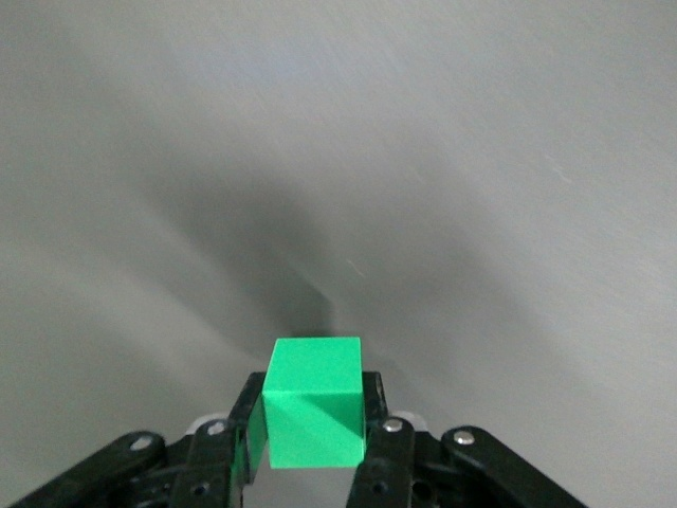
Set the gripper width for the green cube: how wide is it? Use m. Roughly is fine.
Just about 0.03 meters.

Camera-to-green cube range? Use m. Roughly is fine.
About 0.14 meters from the camera.

